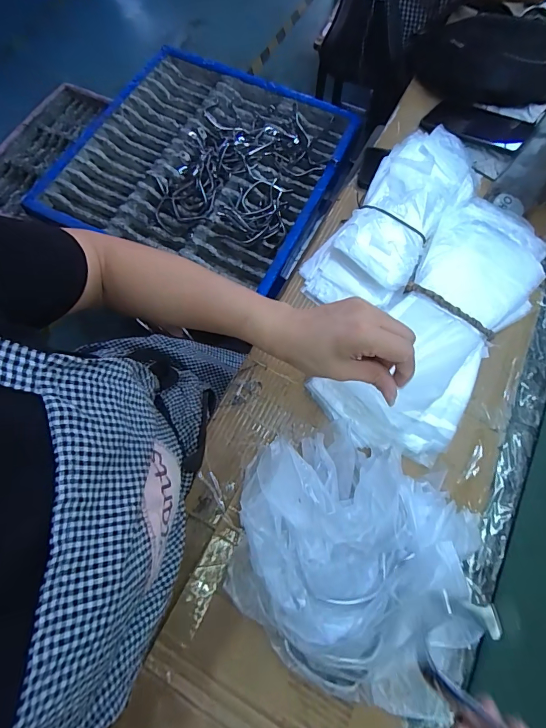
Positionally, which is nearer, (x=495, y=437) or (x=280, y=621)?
(x=280, y=621)

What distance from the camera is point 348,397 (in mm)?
467

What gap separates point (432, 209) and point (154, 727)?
0.633 m

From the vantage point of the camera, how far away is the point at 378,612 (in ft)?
1.187

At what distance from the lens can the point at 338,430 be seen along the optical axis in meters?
0.457

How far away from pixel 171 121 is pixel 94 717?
3.370ft

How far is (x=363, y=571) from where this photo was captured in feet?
1.292

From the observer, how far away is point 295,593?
36.1 cm

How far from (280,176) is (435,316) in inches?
22.10

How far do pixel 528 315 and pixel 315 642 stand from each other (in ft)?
1.447

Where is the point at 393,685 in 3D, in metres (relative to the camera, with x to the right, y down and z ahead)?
(0.110, 0.279, 0.396)

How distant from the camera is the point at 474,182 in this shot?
515 millimetres

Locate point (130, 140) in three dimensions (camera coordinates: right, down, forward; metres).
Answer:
(-0.336, -0.539, 0.877)

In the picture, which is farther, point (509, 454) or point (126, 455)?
point (509, 454)

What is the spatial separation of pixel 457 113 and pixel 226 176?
0.476 m

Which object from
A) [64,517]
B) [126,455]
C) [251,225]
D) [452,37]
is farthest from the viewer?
[251,225]

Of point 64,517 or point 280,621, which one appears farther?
point 280,621

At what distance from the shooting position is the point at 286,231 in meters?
0.796

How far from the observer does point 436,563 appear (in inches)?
14.10

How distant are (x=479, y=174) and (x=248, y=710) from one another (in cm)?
69.7

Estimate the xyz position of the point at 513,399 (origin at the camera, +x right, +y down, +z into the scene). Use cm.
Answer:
(29.8, 3.7, 48.0)

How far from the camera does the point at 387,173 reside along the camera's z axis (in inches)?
20.20

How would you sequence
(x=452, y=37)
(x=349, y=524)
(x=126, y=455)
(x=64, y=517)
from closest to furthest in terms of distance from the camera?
(x=64, y=517) → (x=126, y=455) → (x=349, y=524) → (x=452, y=37)
